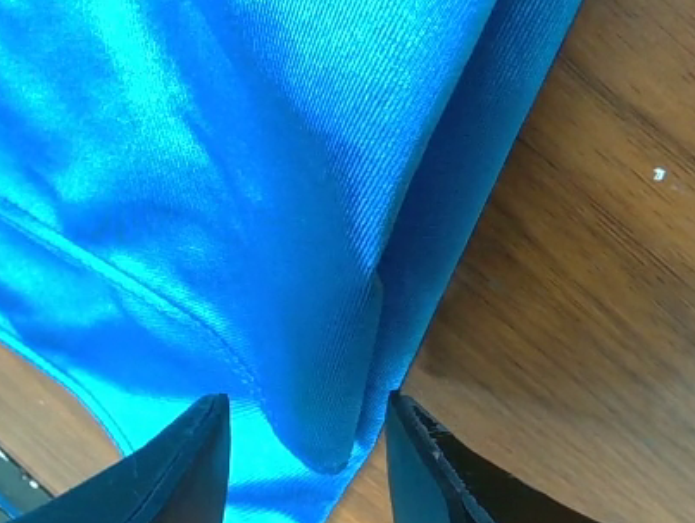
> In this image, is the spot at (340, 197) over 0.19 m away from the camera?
No
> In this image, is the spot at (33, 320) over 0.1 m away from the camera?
Yes
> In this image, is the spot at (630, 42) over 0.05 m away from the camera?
Yes
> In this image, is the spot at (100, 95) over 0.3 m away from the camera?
No
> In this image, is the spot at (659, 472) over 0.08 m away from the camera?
Yes
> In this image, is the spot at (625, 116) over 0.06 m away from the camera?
Yes
